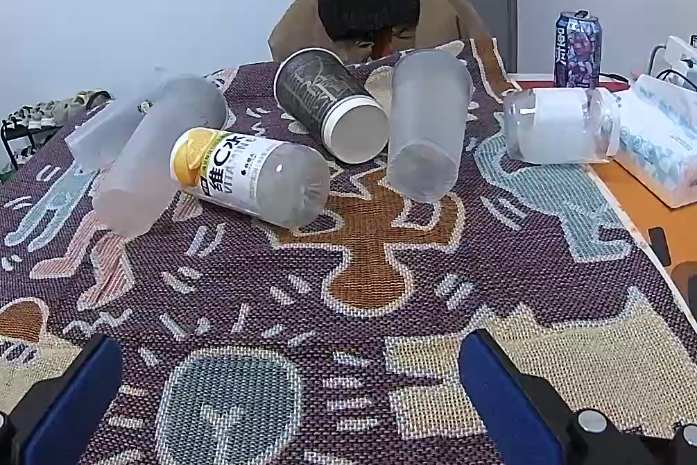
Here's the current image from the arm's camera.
object width the dark patterned paper cup at [317, 91]: 67 millimetres
point-to-point distance the dark patterned paper cup at [317, 91]–the frosted cup at [433, 87]: 108 millimetres
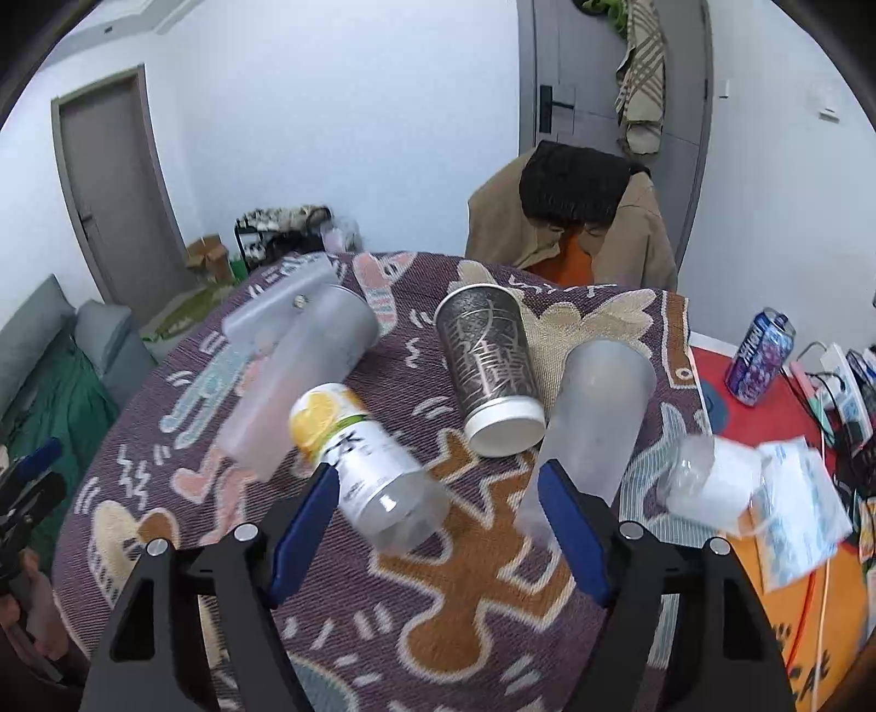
point-to-point distance the dark patterned paper cup at [479, 325]–the frosted cup at [606, 386]: 114 millimetres
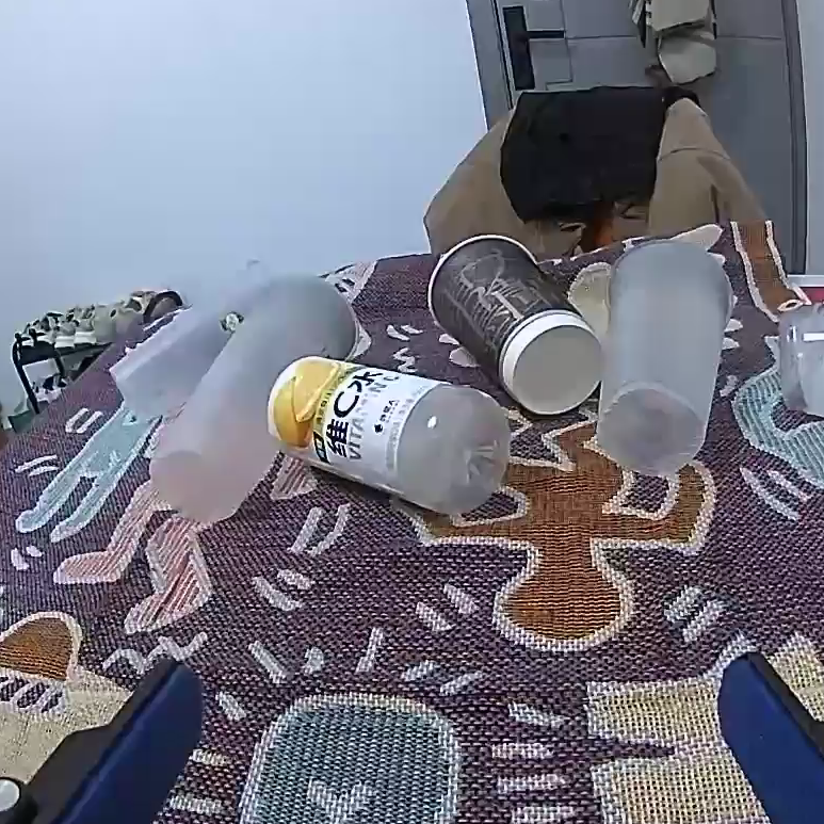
point-to-point distance the frosted cup at [673, 296]–the dark paper cup at [489, 296]: 114 millimetres
